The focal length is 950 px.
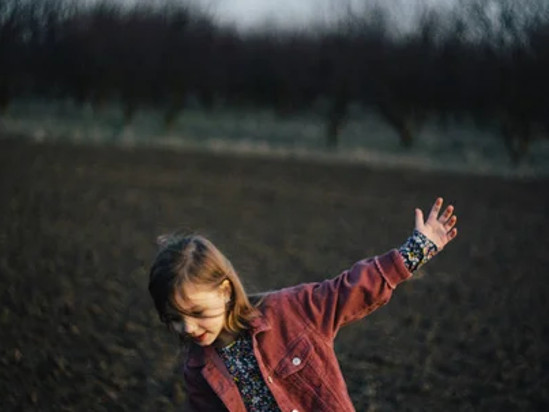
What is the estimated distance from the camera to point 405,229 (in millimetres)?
16368

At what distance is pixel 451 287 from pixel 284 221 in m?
5.76

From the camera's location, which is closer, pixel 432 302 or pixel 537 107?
pixel 432 302

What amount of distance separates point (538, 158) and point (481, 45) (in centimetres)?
455

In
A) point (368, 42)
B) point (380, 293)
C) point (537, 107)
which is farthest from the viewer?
point (368, 42)

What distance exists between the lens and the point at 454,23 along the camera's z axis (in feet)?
112

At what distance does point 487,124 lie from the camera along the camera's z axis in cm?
3323

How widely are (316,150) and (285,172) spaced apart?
29.6 ft

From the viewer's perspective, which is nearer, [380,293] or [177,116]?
[380,293]

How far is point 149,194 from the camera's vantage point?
18.5m

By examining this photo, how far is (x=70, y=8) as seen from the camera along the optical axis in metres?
34.5

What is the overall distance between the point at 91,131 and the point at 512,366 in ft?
94.7

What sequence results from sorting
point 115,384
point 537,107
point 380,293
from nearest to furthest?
point 380,293
point 115,384
point 537,107

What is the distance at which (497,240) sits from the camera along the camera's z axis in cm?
1549

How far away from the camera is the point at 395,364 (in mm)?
7252

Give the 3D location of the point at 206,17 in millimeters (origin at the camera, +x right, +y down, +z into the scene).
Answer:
(-2720, -7535, 38299)

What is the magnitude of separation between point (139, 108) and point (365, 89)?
339 inches

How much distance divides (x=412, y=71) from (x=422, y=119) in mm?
1768

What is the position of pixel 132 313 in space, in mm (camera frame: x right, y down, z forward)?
(-1241, 937, 8342)

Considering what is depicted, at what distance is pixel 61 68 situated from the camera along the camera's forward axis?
34.6 meters

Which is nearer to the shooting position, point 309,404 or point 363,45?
point 309,404

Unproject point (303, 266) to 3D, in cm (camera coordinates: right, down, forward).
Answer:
(36, 76, 1187)

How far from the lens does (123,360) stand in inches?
264
